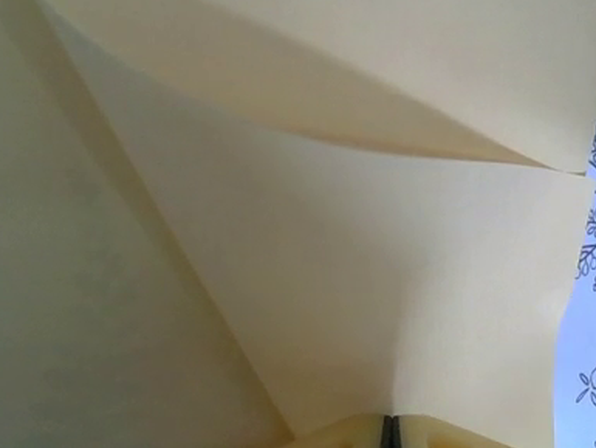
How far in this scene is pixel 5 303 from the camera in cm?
6.8

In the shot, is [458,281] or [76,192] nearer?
[76,192]

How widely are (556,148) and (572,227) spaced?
0.016 meters

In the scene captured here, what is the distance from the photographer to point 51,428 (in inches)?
2.88

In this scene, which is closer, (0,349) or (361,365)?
(0,349)

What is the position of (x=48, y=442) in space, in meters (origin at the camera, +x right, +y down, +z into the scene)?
(-0.028, 0.025, 0.073)

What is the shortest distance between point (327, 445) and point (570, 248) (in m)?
0.058

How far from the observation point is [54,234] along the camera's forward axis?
0.069 meters

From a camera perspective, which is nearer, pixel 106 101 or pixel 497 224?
pixel 106 101

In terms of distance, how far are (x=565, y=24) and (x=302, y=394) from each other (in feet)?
0.236

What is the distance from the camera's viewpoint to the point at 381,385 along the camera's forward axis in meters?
0.092

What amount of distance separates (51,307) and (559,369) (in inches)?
3.50

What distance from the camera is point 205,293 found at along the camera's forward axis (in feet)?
0.255

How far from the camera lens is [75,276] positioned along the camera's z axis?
7.1 cm

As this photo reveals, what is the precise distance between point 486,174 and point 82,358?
0.062 meters

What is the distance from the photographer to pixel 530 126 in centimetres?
9.4

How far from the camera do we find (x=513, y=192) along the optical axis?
0.313 ft

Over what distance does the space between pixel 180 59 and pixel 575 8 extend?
6.5 centimetres

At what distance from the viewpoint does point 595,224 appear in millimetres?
107

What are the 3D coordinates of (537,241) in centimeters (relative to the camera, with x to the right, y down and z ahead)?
(4.2, 0.3, 10.0)

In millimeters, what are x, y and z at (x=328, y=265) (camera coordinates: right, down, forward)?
(4, 6, 84)
